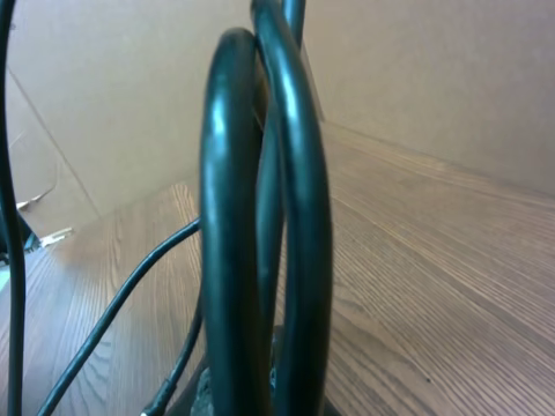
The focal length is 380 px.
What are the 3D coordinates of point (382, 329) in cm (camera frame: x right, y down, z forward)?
(9.8, 11.4, 35.4)

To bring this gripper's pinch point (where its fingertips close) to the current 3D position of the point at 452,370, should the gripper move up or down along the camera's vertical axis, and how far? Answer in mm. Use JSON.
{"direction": "down", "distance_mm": 94}

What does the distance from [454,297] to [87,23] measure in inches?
32.72

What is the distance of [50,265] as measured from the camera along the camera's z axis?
0.765 meters

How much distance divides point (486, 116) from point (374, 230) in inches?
7.76

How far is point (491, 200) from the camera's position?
461 millimetres

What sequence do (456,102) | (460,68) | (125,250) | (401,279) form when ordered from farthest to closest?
(125,250)
(456,102)
(460,68)
(401,279)

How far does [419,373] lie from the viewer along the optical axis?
1.005ft

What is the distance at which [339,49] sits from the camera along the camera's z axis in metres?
0.737

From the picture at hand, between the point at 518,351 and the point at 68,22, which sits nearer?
the point at 518,351

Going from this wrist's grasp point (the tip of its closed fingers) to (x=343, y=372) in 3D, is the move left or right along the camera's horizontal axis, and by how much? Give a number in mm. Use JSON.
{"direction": "right", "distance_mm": 61}

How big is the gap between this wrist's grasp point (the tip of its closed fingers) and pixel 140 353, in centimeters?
40.5

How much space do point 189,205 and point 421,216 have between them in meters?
0.473

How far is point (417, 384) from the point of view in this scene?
29.9 centimetres

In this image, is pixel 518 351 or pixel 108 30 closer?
pixel 518 351

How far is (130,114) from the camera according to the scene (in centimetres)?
84.6

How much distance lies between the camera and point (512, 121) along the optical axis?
1.438 feet

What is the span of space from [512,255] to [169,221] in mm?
579

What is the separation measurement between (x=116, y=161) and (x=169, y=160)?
0.123 meters

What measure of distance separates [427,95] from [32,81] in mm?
761

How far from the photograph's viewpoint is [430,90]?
54.5 cm

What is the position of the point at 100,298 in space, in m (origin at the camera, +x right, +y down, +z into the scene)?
(-0.278, 0.142, 0.577)

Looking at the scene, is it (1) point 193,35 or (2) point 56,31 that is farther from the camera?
(1) point 193,35

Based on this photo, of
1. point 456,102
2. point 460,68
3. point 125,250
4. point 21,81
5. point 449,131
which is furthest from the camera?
point 21,81

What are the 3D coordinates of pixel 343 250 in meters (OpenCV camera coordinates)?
(0.083, 0.053, 0.477)

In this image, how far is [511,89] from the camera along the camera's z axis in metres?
0.423

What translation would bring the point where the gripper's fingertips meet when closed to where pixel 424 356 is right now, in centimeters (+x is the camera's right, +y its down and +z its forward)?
(12.6, 9.0, 22.3)
